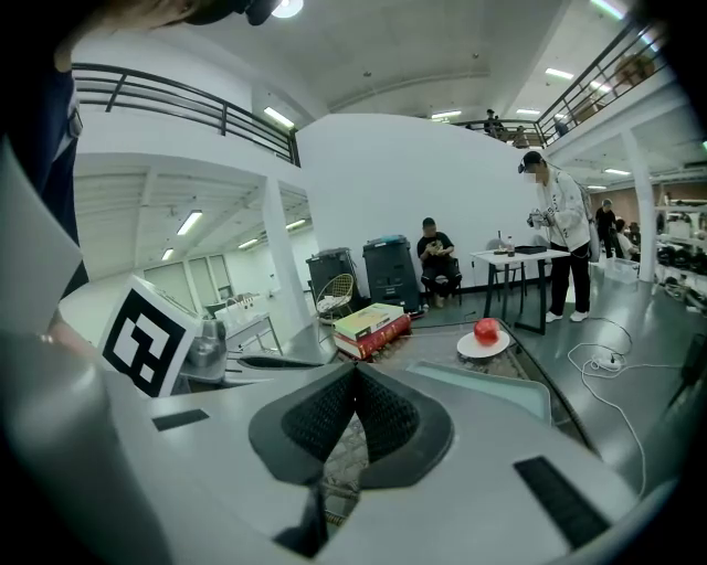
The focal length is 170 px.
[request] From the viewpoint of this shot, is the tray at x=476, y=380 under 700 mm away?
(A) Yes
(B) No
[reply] A
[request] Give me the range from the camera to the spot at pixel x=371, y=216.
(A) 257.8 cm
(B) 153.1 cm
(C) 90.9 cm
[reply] A
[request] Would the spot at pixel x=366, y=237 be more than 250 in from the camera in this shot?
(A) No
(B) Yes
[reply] A
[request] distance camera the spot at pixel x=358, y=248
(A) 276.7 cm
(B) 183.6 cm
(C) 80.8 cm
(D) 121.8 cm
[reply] A
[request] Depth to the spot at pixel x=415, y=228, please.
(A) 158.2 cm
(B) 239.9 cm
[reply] B
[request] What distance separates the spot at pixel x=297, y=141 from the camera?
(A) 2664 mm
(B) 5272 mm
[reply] A
